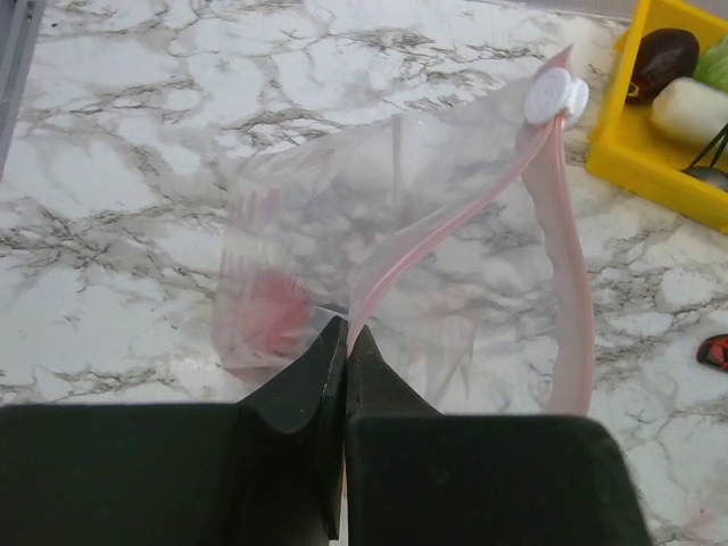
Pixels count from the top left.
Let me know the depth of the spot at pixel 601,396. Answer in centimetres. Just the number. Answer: 44.7
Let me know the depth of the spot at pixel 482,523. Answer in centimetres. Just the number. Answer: 2.9
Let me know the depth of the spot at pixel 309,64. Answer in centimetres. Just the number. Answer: 50.5
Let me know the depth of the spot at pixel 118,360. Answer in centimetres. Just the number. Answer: 39.4
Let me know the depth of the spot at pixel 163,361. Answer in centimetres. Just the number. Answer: 39.9
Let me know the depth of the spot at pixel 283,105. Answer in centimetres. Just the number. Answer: 48.6
